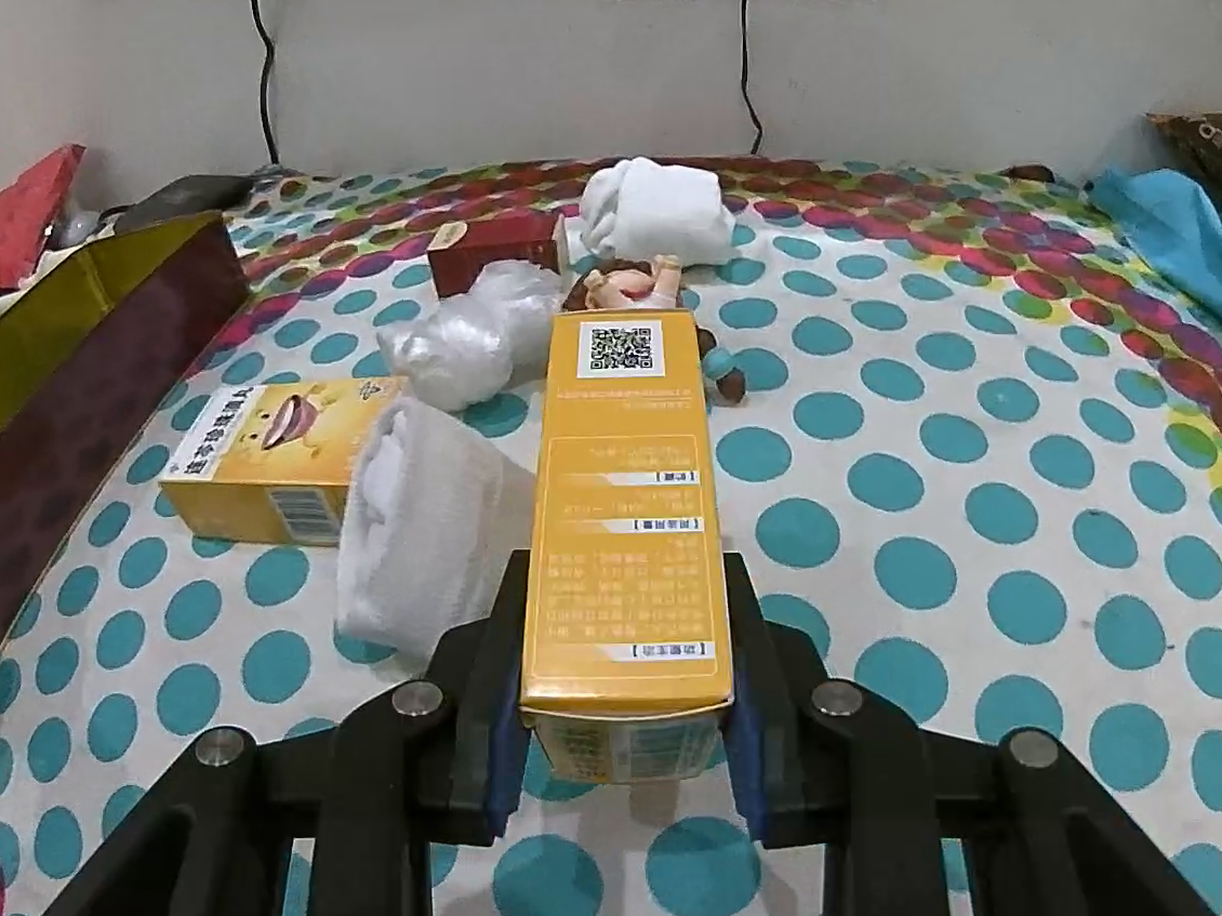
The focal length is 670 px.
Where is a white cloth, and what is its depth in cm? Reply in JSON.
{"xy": [642, 207], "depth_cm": 28.4}
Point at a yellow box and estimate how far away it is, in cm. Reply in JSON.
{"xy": [625, 671], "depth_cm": 8.7}
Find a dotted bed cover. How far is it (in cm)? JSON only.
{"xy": [1015, 480], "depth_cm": 18.7}
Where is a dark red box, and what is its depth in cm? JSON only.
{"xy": [463, 246], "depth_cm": 29.2}
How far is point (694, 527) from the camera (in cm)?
10.3
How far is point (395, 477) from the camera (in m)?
0.16
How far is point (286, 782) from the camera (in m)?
0.07
